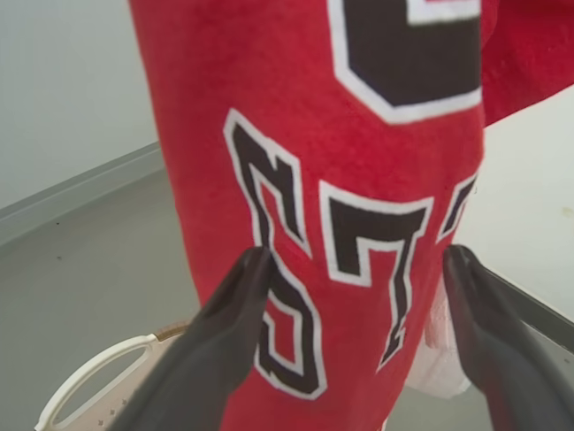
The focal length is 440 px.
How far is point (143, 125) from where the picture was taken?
0.765 m

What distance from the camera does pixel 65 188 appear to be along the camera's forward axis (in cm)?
74.9

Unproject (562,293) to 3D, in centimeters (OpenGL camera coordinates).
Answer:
(38.2, -10.7, -53.3)

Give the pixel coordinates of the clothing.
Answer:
(302, 28)

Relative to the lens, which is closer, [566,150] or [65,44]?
[566,150]

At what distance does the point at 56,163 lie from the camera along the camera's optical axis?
0.723 meters

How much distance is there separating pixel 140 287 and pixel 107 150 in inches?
8.92

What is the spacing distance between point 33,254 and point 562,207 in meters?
0.792

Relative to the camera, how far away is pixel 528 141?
19.32 inches

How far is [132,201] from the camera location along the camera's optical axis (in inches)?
32.58

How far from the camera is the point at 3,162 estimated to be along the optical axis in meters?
0.691

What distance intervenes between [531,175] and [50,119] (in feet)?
2.190

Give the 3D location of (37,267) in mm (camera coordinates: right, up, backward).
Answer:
(-381, -83, -736)

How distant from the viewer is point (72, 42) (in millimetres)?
649

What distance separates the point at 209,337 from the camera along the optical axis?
0.271ft

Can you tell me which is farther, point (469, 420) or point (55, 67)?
point (55, 67)

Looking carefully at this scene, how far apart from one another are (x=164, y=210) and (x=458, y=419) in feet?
2.017

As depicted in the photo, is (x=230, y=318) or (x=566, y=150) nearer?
(x=230, y=318)
